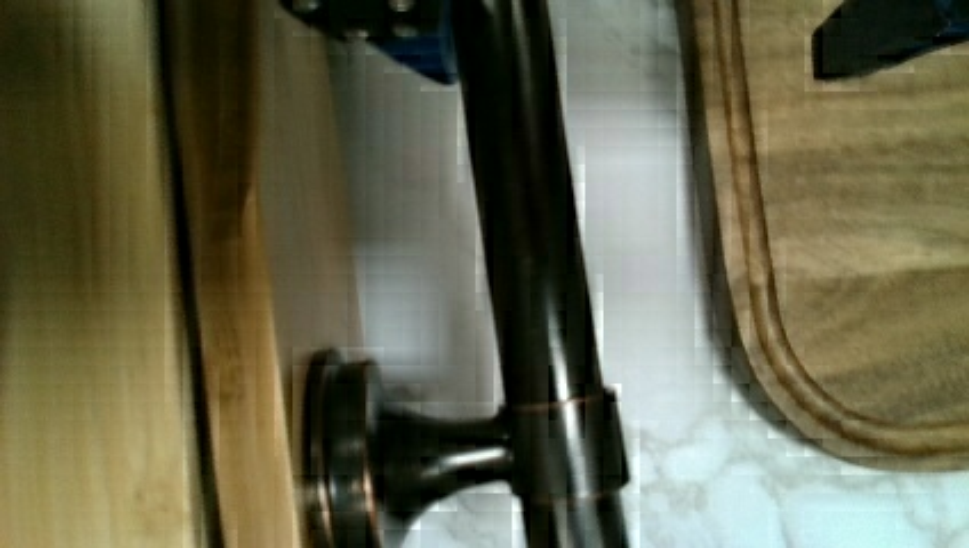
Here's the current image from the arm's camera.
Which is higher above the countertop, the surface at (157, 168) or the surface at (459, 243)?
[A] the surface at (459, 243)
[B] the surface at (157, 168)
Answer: [B] the surface at (157, 168)
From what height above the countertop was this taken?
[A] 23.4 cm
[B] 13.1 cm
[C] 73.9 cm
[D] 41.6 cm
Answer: [A] 23.4 cm
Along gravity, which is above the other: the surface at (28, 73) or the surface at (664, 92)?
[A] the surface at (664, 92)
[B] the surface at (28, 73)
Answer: [B] the surface at (28, 73)
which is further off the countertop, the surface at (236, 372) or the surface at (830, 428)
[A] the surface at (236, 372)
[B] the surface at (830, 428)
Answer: [A] the surface at (236, 372)
